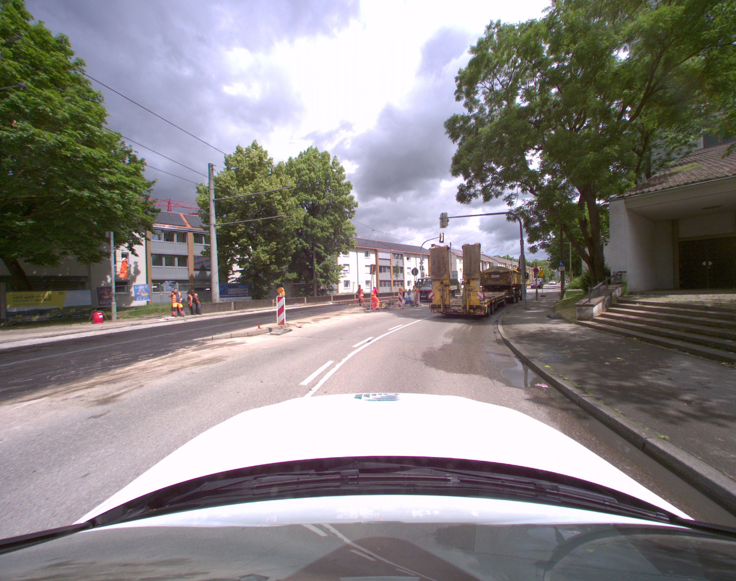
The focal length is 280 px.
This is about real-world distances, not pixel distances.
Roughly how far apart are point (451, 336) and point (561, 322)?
4518 mm

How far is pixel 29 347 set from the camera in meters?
7.50

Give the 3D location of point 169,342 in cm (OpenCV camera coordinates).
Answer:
(-590, 154, 799)

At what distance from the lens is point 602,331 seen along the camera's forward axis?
7.70m

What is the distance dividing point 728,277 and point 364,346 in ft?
58.6

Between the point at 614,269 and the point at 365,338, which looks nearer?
the point at 365,338

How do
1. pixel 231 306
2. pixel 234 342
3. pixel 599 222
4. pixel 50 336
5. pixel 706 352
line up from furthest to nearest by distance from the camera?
1. pixel 231 306
2. pixel 599 222
3. pixel 50 336
4. pixel 234 342
5. pixel 706 352

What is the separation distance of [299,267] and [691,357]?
30691 mm

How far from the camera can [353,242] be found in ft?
112

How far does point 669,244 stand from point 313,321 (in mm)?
18629

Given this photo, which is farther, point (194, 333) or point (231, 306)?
point (231, 306)

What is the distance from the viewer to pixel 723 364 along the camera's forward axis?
442cm

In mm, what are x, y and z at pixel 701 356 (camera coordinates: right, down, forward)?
(5914, 1197, 4955)

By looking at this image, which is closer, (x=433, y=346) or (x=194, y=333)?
(x=433, y=346)

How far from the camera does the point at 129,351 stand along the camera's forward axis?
7.03m

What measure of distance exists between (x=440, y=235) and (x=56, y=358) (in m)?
27.3

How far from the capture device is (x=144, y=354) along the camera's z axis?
21.8 feet

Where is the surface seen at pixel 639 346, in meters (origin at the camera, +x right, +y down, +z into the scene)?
(5.58, 1.20, 5.78)

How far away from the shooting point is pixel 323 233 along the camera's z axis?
30.1 m

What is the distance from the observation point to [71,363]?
5.84 m

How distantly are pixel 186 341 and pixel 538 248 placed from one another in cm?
1578

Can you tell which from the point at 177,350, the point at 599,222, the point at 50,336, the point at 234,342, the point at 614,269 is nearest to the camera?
the point at 177,350

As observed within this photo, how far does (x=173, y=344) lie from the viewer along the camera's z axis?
7598 mm
